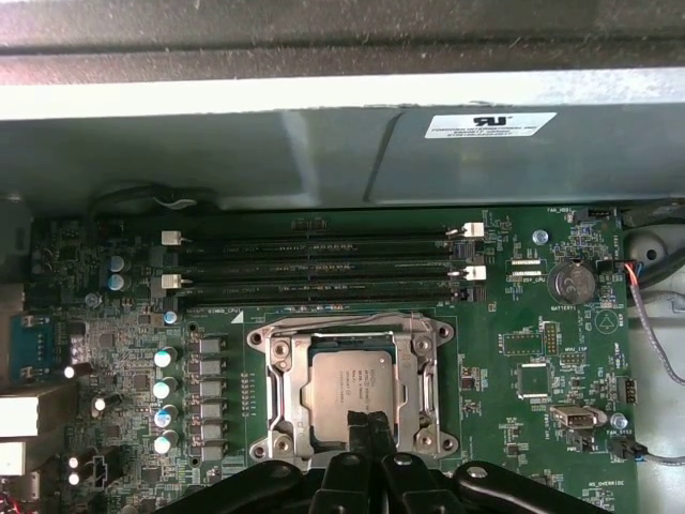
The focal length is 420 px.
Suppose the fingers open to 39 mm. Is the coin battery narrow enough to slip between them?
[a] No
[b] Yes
[b]
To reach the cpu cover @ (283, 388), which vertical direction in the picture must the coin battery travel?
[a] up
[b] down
[b]
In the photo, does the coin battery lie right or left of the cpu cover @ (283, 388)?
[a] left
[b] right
[b]
